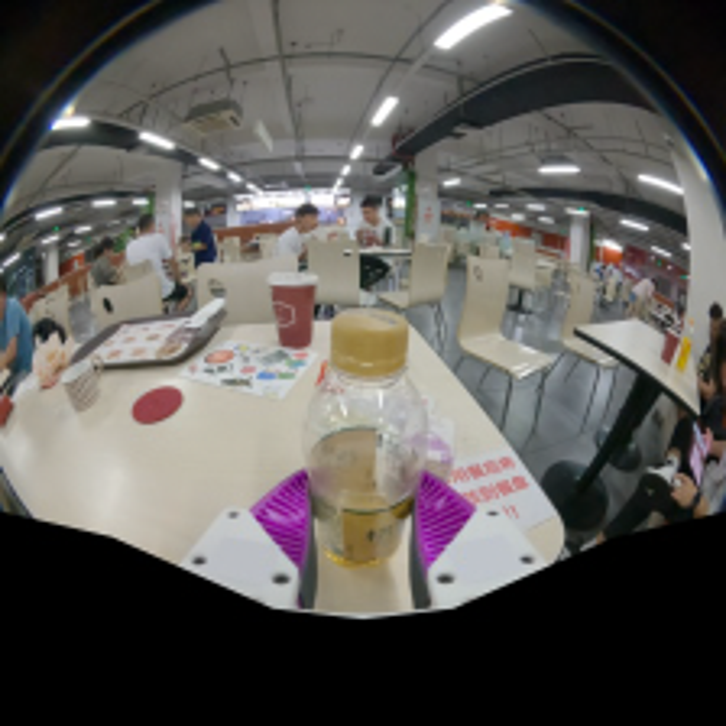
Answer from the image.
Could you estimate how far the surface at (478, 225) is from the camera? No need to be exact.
699 cm
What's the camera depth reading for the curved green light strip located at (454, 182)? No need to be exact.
curved green light strip not found
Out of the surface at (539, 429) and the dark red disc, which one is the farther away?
the surface at (539, 429)
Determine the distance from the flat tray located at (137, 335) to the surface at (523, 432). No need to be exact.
184 cm
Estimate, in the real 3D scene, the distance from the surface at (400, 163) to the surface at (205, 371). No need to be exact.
787 cm
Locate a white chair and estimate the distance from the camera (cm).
(494, 325), 145 cm
